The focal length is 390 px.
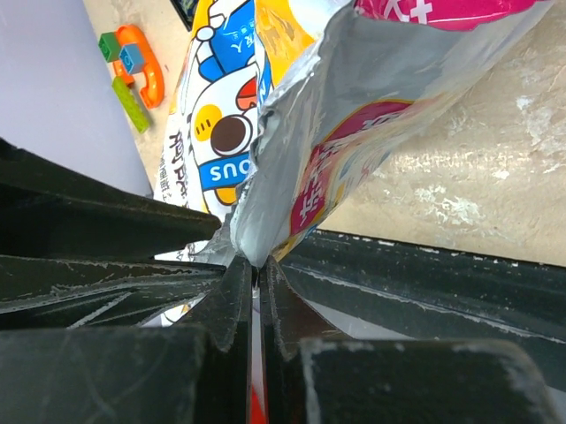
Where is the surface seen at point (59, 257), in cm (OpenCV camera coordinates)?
(-9.0, 1.8, 14.8)

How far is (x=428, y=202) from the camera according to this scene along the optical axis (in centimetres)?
34.8

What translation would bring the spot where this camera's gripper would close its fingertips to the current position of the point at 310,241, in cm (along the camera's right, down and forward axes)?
(4.4, 0.9, 33.1)

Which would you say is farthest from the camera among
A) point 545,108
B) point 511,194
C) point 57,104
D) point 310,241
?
point 57,104

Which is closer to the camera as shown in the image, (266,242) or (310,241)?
(266,242)

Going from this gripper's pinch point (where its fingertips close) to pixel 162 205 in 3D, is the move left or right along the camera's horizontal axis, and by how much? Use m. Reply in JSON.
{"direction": "left", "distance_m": 0.036}

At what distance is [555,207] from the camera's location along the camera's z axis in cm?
27.9

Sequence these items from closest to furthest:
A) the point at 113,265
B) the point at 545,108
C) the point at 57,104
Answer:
the point at 113,265 < the point at 545,108 < the point at 57,104

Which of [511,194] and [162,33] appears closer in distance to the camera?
[511,194]

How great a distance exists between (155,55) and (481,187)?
1.566ft

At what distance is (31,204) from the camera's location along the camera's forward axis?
0.120 metres

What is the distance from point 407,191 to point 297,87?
284 millimetres

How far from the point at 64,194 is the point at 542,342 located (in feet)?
1.190

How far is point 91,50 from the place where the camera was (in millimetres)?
722

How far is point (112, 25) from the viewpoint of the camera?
2.006 ft

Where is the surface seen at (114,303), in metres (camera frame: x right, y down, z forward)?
(-0.058, 0.031, 0.127)

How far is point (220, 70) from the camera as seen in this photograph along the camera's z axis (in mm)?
238

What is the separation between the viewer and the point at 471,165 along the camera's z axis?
30.8 cm

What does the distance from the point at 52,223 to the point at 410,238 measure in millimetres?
321

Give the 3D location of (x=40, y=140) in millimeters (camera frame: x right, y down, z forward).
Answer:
(-445, -130, 675)

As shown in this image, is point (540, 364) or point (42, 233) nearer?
point (42, 233)

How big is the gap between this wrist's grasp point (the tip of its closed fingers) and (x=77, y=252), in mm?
74

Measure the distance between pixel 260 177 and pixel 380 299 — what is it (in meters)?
0.355

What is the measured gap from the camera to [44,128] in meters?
0.678

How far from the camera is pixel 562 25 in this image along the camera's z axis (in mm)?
236

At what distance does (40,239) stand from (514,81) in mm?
293

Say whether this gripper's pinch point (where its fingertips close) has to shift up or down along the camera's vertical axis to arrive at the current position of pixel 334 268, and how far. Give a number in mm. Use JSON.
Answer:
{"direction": "down", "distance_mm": 41}
